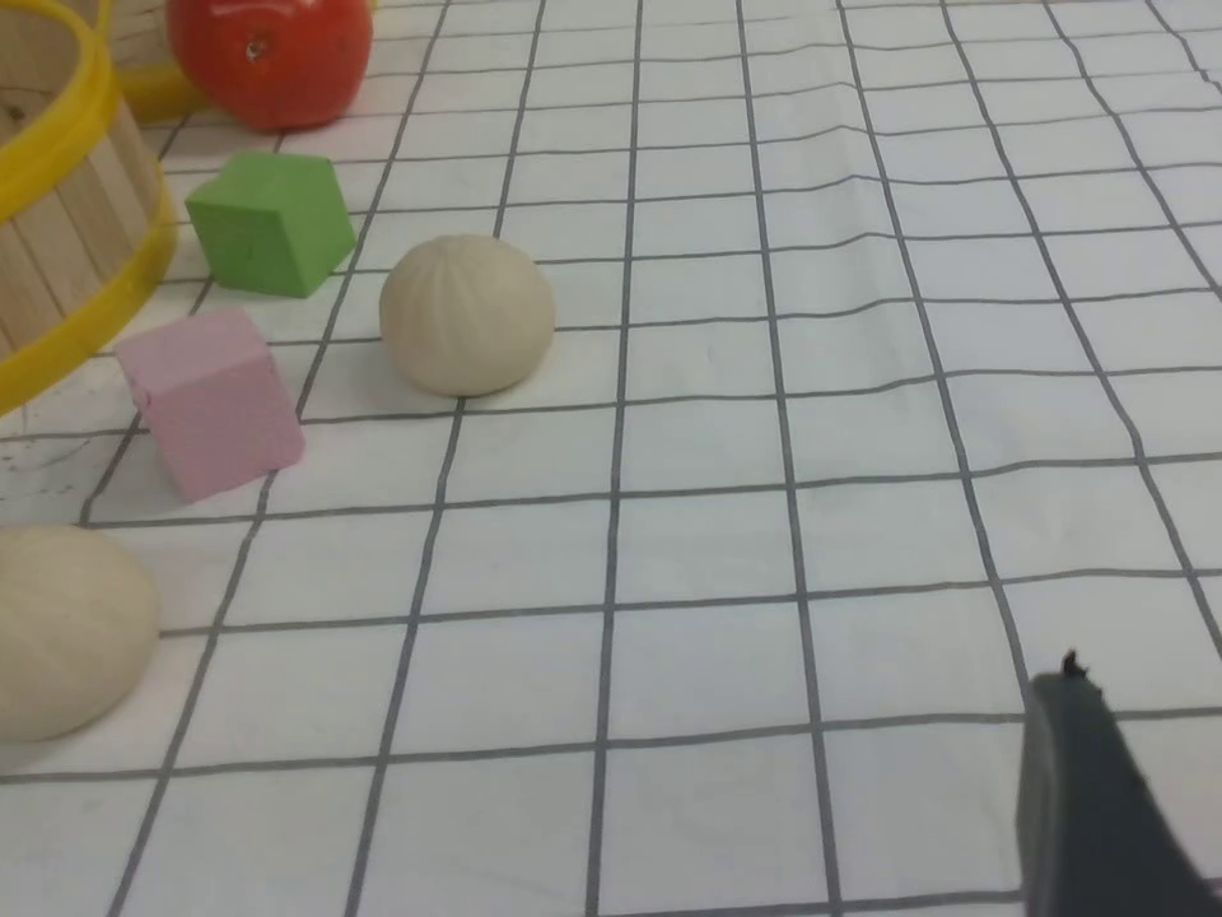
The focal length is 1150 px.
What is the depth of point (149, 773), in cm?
25.7
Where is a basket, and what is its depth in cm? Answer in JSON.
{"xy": [37, 231], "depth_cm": 34.6}
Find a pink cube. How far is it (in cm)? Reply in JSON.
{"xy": [201, 373], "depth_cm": 30.1}
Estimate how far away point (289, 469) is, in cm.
32.9
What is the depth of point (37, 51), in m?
0.422
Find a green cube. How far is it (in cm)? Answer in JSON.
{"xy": [270, 218], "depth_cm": 37.1}
